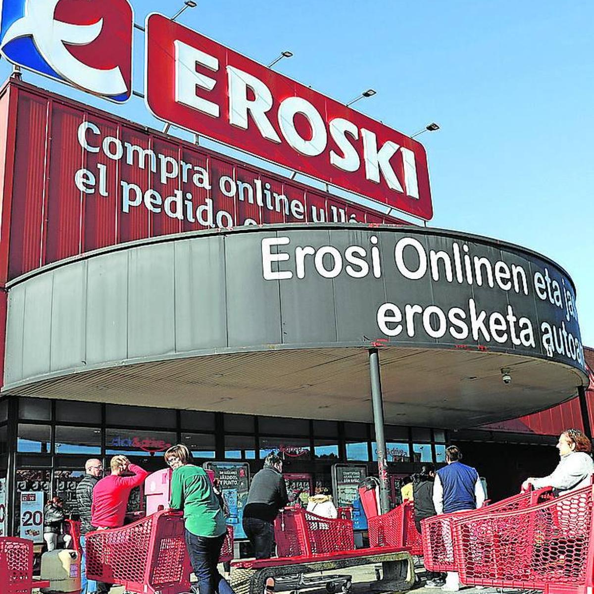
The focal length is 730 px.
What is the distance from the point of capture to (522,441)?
895 inches

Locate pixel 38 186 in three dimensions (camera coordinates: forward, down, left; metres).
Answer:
(13.12, -1.97, 4.62)

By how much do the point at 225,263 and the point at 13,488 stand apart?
5474 mm

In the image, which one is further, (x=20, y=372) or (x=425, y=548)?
(x=20, y=372)

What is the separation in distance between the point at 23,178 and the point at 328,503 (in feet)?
25.3

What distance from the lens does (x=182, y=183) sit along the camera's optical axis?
614 inches

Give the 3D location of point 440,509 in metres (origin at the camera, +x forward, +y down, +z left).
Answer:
(9.71, 2.81, -1.89)

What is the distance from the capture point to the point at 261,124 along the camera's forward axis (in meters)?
18.4

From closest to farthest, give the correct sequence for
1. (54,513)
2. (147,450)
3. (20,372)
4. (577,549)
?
(577,549), (54,513), (20,372), (147,450)

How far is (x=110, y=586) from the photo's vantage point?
7965 mm

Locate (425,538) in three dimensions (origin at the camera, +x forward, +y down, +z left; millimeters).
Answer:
(7422, 2443, -1298)

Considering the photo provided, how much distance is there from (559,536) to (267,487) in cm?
421

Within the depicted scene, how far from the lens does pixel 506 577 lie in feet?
20.1

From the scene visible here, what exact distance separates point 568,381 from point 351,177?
906cm

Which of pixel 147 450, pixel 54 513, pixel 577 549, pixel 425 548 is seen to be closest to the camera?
pixel 577 549

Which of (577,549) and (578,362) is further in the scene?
(578,362)

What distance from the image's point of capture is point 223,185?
1644 cm

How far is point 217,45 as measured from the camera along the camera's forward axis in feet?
59.5

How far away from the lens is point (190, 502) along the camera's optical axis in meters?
7.19

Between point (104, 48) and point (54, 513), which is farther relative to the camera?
point (104, 48)

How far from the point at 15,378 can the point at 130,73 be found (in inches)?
314

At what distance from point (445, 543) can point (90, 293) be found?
6271 millimetres

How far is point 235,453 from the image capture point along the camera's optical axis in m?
15.8
